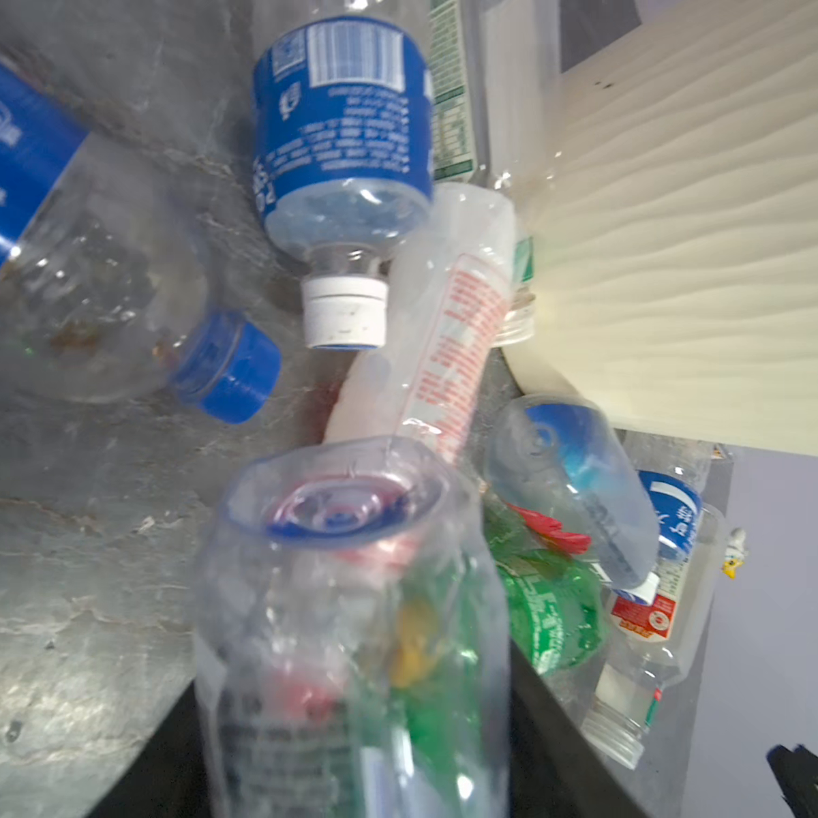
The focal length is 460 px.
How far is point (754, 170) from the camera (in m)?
0.17
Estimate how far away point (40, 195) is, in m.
0.09
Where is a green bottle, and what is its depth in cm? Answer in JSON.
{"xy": [555, 592], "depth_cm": 23.3}
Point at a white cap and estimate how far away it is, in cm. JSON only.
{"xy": [345, 302], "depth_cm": 15.6}
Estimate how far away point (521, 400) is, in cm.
27.6
